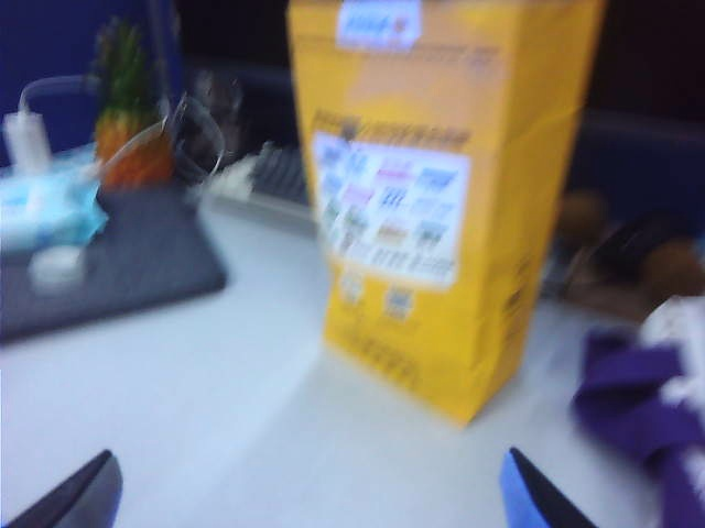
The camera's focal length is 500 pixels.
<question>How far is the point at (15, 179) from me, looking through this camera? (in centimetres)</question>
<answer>59.2 centimetres.</answer>
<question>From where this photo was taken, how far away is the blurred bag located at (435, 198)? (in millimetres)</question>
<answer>304 millimetres.</answer>
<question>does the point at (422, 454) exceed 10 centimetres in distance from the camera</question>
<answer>Yes.</answer>
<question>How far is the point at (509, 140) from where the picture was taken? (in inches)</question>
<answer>10.9 inches.</answer>
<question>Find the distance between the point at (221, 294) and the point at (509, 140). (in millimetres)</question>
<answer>349 millimetres.</answer>
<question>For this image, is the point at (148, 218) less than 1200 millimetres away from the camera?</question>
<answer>Yes.</answer>
